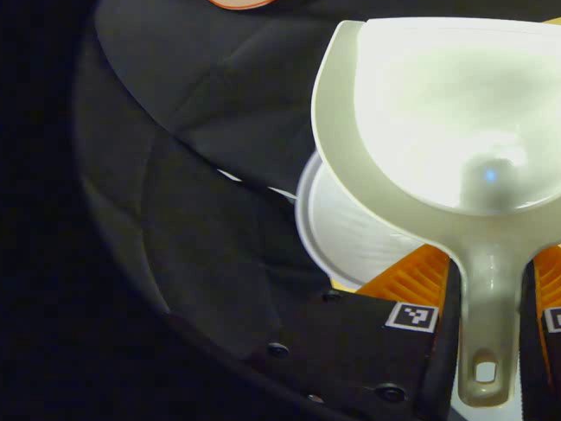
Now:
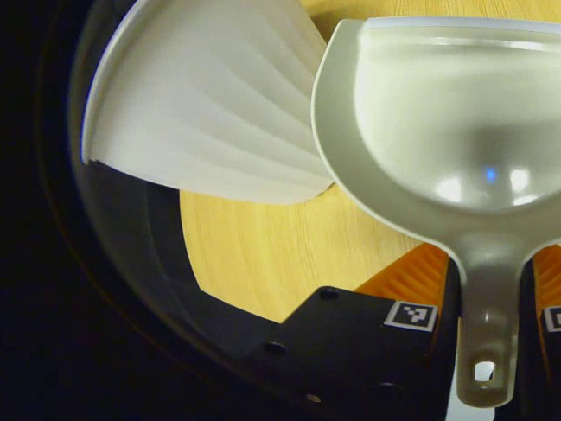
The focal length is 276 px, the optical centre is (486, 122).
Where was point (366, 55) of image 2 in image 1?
moved
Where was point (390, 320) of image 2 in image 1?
on the gripper
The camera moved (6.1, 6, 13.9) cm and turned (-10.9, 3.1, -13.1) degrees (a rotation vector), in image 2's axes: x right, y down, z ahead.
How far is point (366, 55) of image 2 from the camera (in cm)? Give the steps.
Same point in image 1: it moved, so can't triangulate
Depth by eye ~ 15.8 cm
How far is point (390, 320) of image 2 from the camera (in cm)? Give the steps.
Same point in image 1: it moves with the camera, so can't triangulate
Depth by eye ~ 5.7 cm
